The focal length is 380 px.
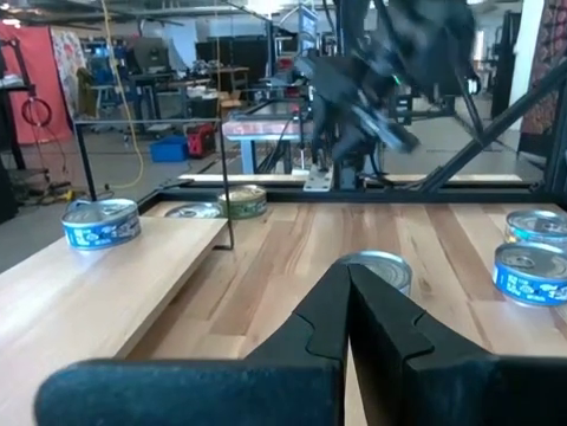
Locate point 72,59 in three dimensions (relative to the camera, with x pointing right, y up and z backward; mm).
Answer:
(-2533, 1848, -4831)

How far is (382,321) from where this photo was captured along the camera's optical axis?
70 millimetres

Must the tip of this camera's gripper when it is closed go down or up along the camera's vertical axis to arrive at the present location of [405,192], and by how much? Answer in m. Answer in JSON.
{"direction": "up", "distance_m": 0.057}

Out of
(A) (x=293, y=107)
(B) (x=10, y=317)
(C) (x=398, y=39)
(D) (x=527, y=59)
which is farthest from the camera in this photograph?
(D) (x=527, y=59)

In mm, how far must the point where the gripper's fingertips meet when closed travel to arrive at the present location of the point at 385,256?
336

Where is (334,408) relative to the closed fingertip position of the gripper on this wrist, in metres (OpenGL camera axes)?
(-0.014, 0.001, 0.072)

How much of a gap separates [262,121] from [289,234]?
1.269 meters

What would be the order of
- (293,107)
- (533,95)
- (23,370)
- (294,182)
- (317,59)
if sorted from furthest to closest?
(293,107)
(294,182)
(533,95)
(317,59)
(23,370)

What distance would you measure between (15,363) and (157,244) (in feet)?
0.655

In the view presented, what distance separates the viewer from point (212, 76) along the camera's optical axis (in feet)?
14.838

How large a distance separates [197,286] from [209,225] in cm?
9.4

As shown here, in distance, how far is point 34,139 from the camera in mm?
4117

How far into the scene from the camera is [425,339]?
2.44 inches

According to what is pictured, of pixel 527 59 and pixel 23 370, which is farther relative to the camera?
pixel 527 59

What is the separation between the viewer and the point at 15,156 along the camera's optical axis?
3.857 metres

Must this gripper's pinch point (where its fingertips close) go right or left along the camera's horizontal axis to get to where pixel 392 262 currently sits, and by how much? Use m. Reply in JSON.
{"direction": "right", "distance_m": 0.102}

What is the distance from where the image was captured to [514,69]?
11.583ft

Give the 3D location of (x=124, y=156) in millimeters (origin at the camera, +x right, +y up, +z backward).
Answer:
(-1782, 633, -4483)

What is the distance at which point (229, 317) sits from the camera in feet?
1.316

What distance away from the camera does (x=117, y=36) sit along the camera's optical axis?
4582mm

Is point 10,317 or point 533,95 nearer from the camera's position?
point 10,317

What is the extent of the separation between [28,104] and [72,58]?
4.181 feet

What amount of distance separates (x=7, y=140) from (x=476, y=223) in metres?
4.511

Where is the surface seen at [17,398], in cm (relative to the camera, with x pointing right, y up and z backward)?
(-17.4, -12.1, -26.3)

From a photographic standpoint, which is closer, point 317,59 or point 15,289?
point 15,289

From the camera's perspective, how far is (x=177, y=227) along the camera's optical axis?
520 millimetres

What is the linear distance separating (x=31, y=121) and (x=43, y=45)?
3.914 feet
